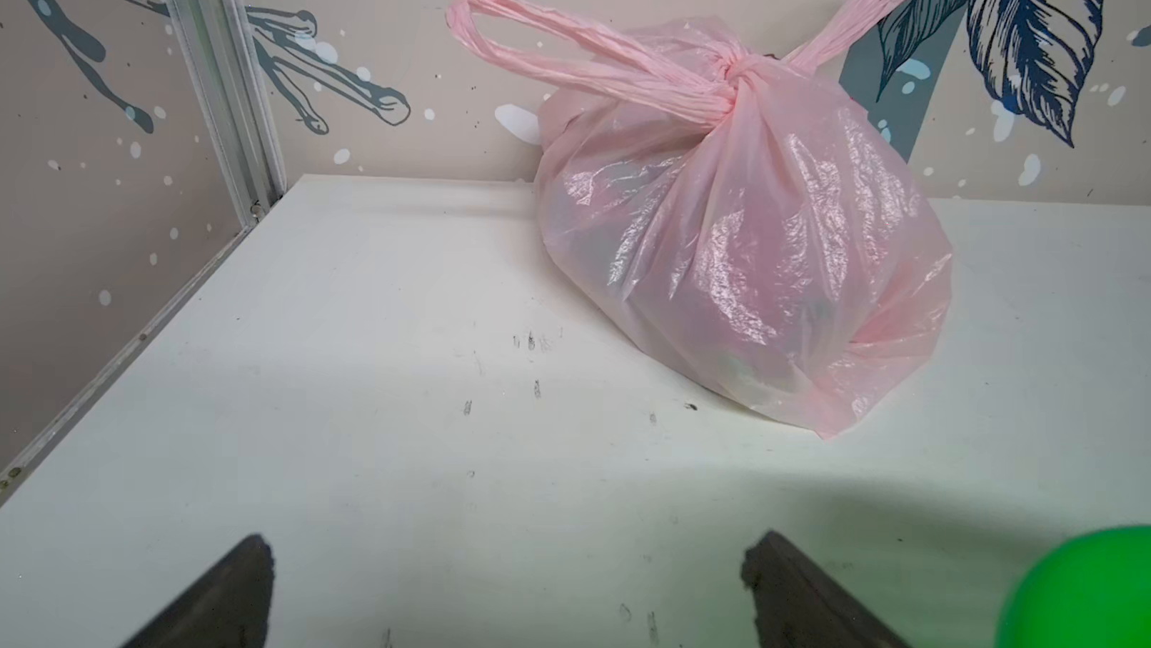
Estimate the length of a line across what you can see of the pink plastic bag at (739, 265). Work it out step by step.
True span ≈ 22.4 cm
Opposite edges: (711, 18), (756, 410)
Span in pixels = √((756 - 711)² + (410 - 18)²) = 395 px
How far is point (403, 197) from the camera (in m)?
0.451
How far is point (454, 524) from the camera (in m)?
0.212
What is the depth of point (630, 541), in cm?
20.6
